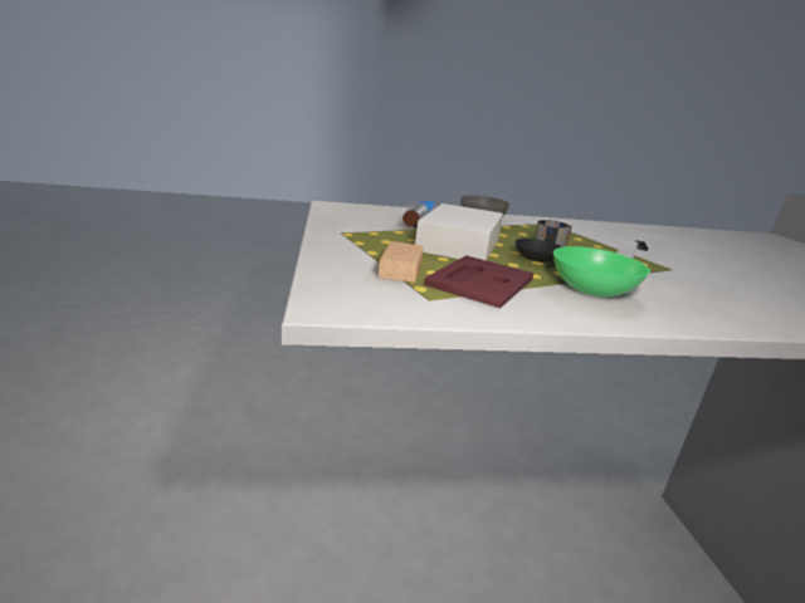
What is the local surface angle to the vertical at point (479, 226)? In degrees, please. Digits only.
88
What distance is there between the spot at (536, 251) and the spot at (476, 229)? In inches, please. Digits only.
4
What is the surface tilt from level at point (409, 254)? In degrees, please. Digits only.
0
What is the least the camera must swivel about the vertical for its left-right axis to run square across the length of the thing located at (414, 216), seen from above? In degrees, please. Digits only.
23
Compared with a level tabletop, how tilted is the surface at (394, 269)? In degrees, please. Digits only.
89
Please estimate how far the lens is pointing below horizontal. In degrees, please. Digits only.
23
